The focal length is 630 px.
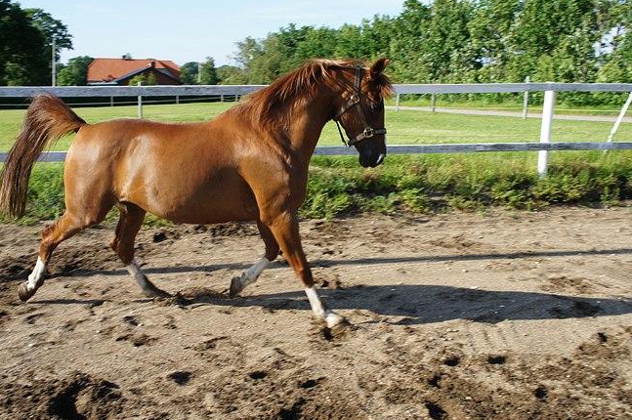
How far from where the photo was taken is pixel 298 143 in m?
5.24

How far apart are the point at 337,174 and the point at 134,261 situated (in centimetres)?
405

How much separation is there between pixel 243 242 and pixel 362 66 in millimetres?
2937

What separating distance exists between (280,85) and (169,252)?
270 cm

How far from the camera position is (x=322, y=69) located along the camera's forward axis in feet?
17.3

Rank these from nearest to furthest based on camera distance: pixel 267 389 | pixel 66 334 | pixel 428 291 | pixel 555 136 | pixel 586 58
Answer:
1. pixel 267 389
2. pixel 66 334
3. pixel 428 291
4. pixel 555 136
5. pixel 586 58

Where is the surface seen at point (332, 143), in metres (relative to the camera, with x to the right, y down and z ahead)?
(0.37, -1.50, 14.12)

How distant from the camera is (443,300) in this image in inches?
229

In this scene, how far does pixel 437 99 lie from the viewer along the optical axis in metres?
31.2

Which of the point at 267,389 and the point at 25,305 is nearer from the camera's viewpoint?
the point at 267,389

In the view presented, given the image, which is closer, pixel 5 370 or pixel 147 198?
pixel 5 370

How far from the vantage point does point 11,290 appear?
5884 mm

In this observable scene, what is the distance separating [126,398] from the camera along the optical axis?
12.9 feet

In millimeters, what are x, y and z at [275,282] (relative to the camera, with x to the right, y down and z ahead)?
(-399, 725, 6285)

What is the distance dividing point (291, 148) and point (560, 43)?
28.9 m

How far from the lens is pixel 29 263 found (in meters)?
6.55

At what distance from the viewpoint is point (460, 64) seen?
34.6m

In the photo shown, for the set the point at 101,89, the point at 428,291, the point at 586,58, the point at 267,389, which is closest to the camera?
the point at 267,389

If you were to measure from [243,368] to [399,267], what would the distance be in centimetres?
281

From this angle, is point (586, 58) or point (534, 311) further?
point (586, 58)

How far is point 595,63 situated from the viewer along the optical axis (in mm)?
29093

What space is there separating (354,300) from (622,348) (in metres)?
2.25

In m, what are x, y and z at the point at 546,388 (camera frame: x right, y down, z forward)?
(1.53, 1.18, 4.16)
